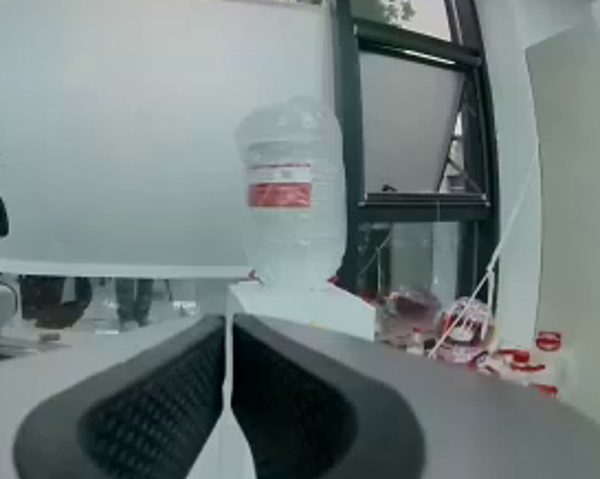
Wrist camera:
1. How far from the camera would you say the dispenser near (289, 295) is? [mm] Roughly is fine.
around 811 millimeters
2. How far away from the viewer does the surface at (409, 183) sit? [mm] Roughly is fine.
around 1690 millimeters
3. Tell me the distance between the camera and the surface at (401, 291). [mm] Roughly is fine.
around 1852 millimeters
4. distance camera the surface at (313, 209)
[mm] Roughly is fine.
around 762 millimeters
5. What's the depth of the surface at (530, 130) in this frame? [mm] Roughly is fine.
around 1491 millimeters
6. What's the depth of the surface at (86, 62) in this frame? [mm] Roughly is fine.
around 998 millimeters
